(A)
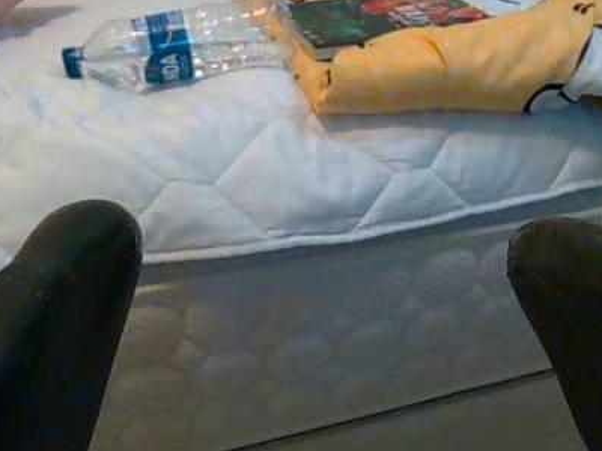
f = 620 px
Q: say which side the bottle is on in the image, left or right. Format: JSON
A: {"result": "left"}
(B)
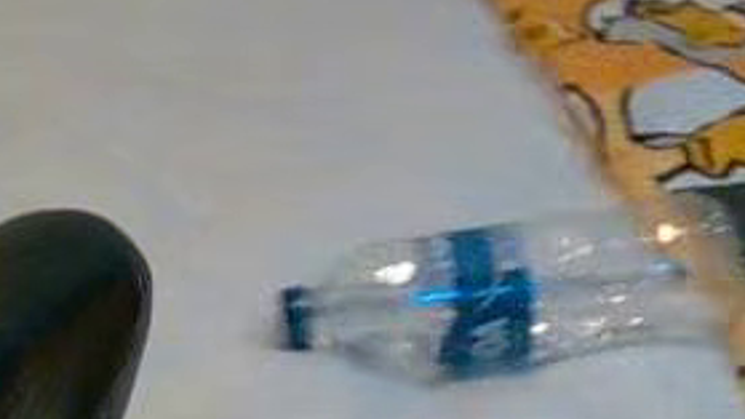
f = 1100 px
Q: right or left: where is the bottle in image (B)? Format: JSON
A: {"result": "right"}
